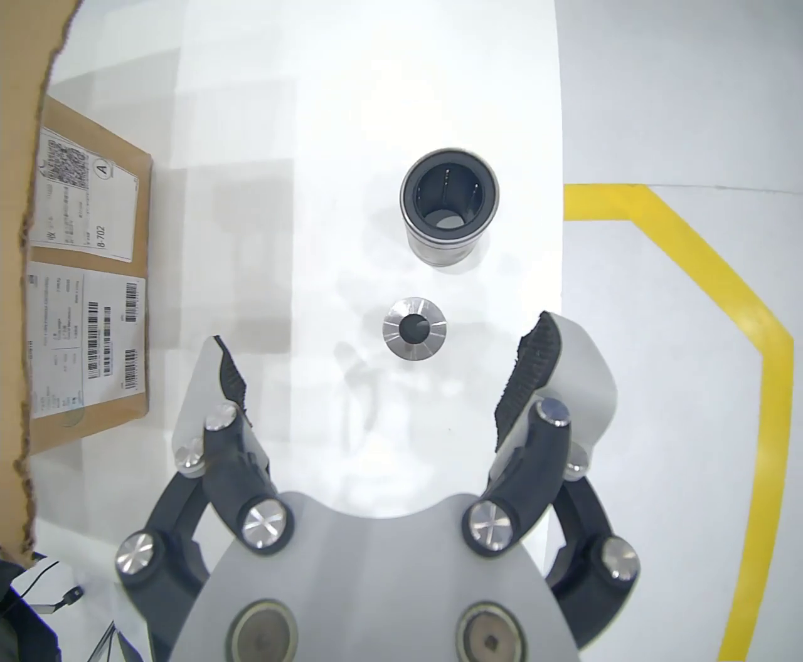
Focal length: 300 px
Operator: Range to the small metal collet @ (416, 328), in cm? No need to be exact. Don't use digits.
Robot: eighteen centimetres
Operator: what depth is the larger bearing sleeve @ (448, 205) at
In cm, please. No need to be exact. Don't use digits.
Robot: twenty-one centimetres
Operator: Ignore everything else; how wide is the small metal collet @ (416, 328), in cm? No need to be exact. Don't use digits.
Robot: four centimetres
